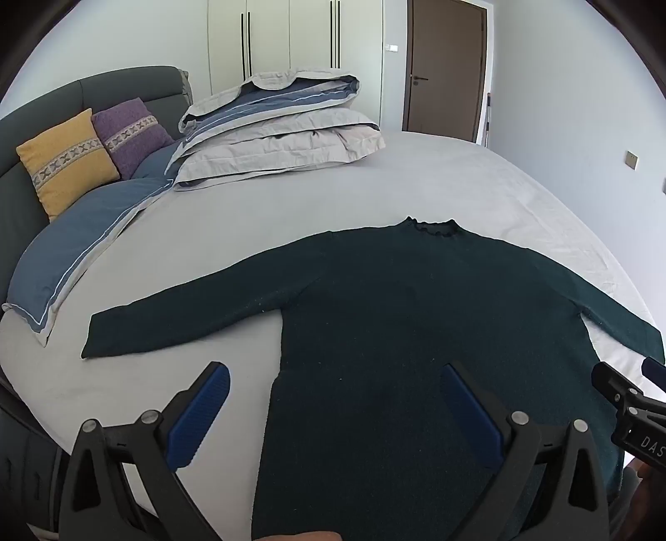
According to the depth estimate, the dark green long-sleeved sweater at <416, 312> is 289 mm from the camera.
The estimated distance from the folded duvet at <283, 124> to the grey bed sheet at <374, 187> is 362 mm.
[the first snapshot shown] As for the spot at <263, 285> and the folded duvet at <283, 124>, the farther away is the folded duvet at <283, 124>.
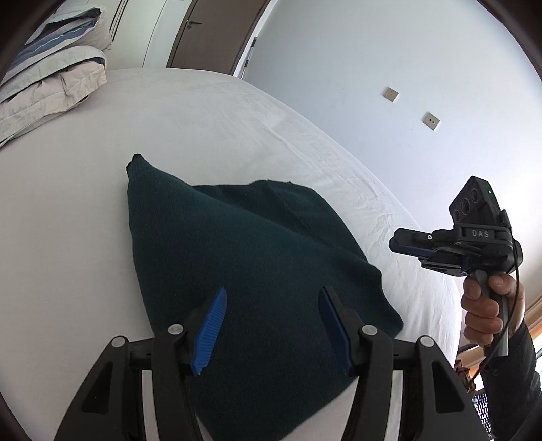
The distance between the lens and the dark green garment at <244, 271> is 174 mm.
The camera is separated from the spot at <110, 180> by 209 mm.
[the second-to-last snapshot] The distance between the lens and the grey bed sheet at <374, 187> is 599 mm.
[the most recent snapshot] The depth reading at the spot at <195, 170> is 285 mm.
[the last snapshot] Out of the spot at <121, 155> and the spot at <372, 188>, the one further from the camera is the spot at <372, 188>.
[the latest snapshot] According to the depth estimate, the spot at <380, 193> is 495 mm from the camera.
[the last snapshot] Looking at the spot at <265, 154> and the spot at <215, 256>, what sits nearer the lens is the spot at <215, 256>.
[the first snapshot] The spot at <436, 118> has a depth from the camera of 1987 mm.
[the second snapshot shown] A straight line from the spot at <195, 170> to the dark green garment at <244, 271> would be 189 mm long.
